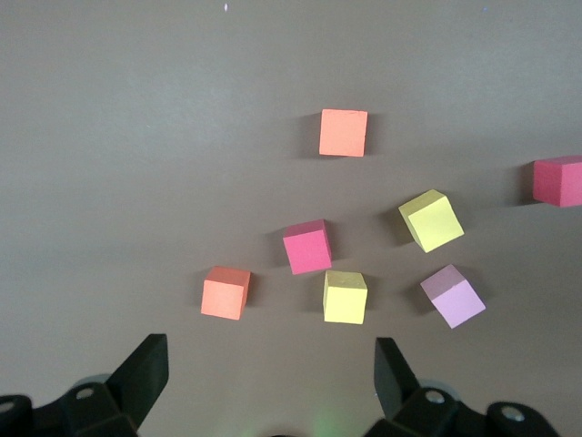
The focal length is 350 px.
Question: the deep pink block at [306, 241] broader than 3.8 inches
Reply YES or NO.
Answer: NO

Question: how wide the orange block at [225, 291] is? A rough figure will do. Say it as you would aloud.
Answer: three inches

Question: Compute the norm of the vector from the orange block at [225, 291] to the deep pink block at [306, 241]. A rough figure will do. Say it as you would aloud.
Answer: six inches

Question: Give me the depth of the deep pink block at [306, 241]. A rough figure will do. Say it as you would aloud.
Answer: twenty inches

